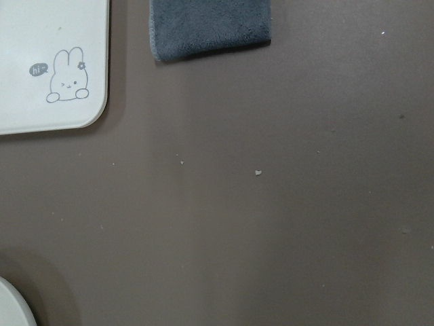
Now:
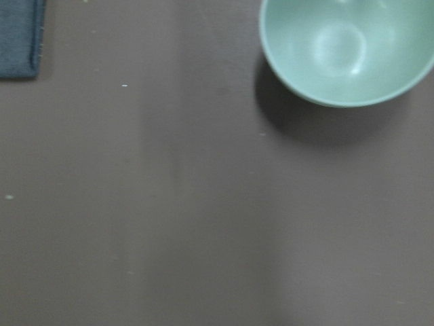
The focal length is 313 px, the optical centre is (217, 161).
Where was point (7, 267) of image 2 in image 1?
[261, 248]
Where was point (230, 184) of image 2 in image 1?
out of view
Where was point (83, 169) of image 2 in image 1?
[342, 131]
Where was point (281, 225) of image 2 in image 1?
out of view
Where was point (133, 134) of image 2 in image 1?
[403, 84]
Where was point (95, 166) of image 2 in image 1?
[357, 126]
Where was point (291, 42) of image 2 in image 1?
out of view
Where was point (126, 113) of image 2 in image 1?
[389, 62]
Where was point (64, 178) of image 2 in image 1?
[319, 144]
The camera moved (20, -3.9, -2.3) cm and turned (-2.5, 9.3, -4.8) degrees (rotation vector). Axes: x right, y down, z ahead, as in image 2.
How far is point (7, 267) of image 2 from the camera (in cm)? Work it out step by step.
Match in image 1: (261, 248)
Lens distortion: small
Without the rotation = (261, 248) rotated by (2.5, -9.3, 4.8) degrees = (203, 234)
Shift in x = 203 - 7 = 196 px
Pixels from centre = 203 - 217 = -14 px
Depth = (focal length * move right - pixels from centre * move ahead) / shift = (313 * 20 - (-14) * (-2.3)) / 196 = (6260 - 32.2) / 196 = 6227.8 / 196 = 31.8 cm
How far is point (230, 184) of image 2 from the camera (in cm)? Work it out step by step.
Match in image 1: out of view, so can't triangulate
Estimated depth: about 29.0 cm
